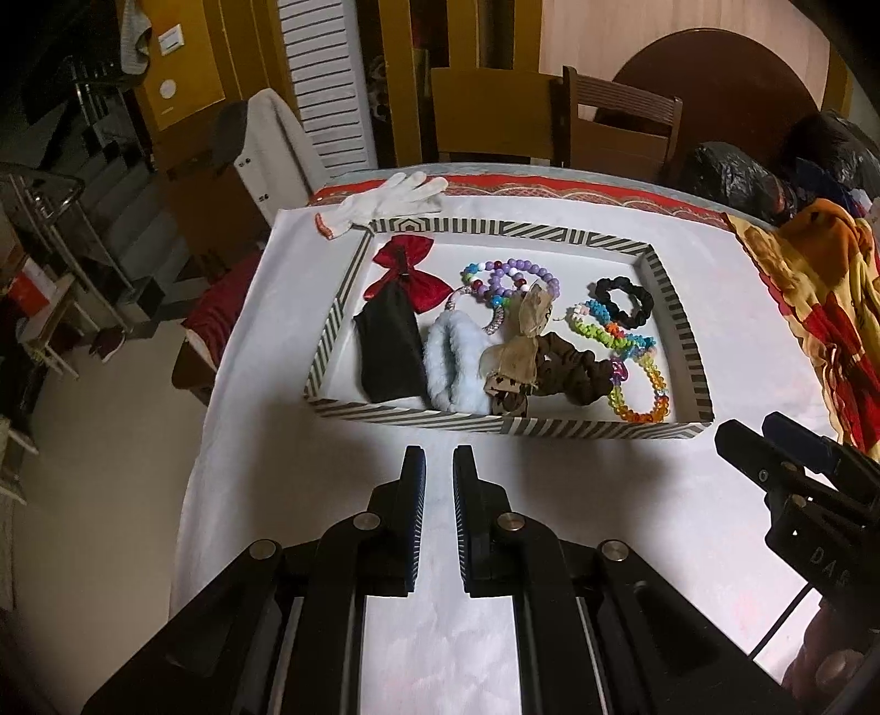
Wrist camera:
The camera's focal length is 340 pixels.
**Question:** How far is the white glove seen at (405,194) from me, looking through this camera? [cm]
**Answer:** 43.1 cm.

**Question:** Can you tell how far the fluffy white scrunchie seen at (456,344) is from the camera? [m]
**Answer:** 0.237 m.

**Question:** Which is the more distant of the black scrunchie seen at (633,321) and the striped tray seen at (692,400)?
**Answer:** The black scrunchie.

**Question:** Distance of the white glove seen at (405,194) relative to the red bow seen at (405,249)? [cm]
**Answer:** 15.0 cm.

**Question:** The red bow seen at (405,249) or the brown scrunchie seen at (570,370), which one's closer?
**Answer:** The brown scrunchie.

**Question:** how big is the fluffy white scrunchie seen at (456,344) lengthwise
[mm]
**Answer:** 75 mm.

